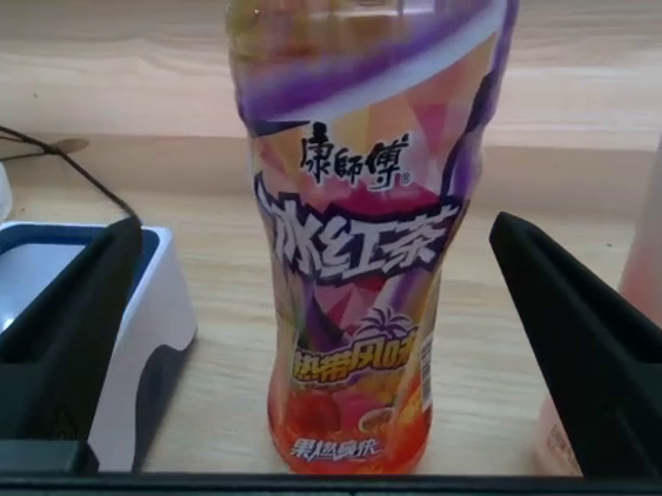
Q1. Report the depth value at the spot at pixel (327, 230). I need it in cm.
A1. 10.0 cm.

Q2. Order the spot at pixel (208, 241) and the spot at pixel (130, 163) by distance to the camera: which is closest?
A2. The spot at pixel (208, 241).

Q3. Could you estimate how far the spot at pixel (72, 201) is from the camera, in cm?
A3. 38.1 cm.

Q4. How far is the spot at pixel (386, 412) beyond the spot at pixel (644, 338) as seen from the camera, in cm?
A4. 5.7 cm.

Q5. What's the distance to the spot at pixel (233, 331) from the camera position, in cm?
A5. 25.1 cm.

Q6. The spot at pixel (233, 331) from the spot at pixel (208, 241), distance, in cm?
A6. 9.8 cm.

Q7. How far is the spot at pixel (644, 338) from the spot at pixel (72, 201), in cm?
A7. 41.7 cm.

